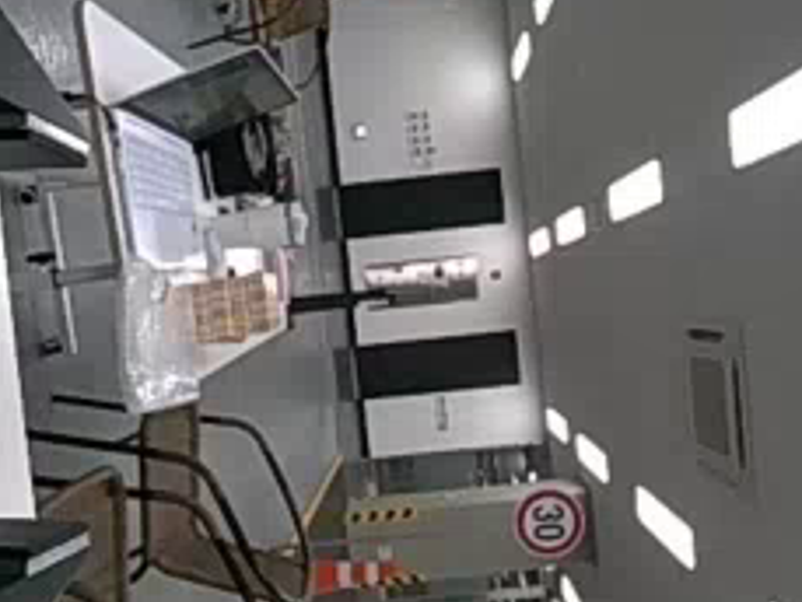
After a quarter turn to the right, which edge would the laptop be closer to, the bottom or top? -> top
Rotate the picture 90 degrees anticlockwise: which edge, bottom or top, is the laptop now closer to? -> bottom
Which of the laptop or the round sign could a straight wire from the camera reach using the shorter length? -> the laptop
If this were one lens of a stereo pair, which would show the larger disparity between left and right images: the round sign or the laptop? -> the laptop
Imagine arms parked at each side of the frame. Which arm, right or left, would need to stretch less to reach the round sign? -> right
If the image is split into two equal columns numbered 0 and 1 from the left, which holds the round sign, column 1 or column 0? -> column 1
